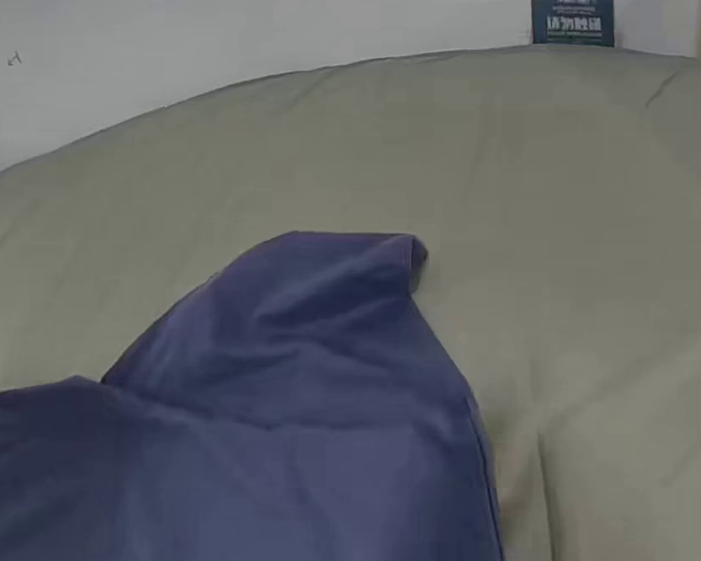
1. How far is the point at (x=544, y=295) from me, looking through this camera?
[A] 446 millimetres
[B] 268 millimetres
[B]
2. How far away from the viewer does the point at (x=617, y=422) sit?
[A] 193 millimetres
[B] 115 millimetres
[A]
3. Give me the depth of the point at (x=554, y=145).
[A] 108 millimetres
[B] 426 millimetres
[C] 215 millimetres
[B]
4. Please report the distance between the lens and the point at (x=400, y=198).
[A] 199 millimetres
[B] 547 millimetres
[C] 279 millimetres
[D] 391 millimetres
[D]
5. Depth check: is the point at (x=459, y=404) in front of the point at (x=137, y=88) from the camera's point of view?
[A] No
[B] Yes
[B]
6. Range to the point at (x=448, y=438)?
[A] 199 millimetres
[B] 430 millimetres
[A]
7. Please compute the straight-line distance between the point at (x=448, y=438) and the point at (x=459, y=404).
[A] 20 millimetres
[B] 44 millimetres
[A]
